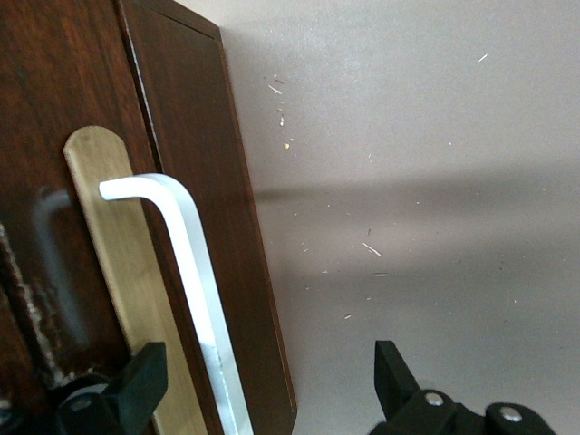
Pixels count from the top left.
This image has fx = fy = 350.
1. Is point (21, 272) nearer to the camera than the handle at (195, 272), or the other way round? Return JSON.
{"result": "point (21, 272)"}
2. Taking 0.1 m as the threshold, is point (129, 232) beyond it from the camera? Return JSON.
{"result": true}
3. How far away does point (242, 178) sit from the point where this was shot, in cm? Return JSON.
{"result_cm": 27.0}
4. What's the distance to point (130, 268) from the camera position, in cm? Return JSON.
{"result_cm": 13.9}
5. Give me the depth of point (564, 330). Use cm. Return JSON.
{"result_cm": 25.8}
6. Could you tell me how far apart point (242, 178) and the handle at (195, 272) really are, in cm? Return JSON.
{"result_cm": 14.9}
